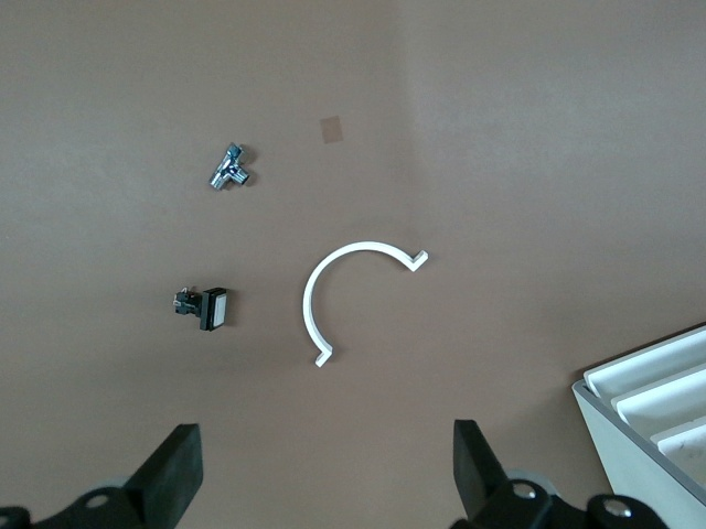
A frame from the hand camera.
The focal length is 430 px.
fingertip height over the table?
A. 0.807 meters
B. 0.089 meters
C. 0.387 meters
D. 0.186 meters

C

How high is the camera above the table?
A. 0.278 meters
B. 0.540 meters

B

